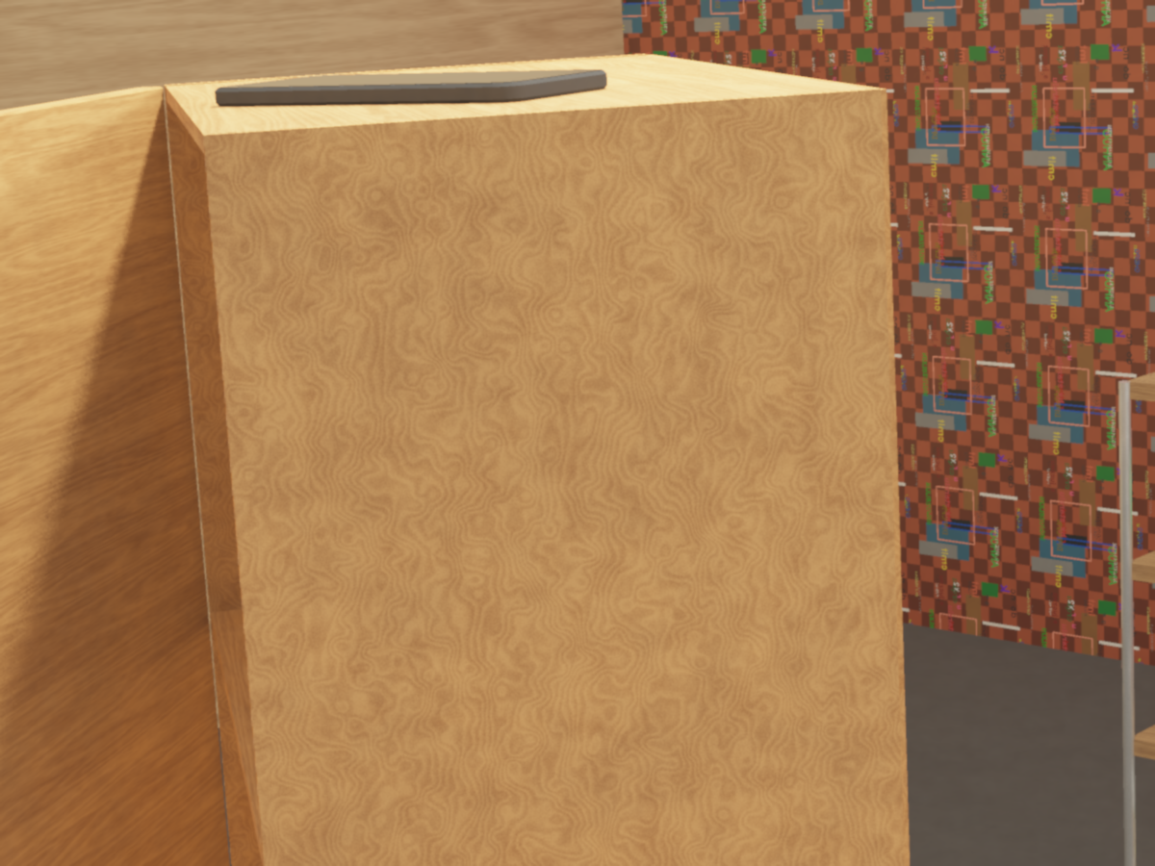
camera range to point x=906, y=227 (centimetres) = 457.0
the phone at x=413, y=89 depth (centimetres) = 100.2
depth to point x=359, y=546 (centimetres) = 92.6
distance camera to point x=536, y=836 (centimetres) = 96.1
viewer distance to point x=446, y=538 (centimetres) = 93.2
point x=233, y=632 z-depth (centimetres) = 128.0
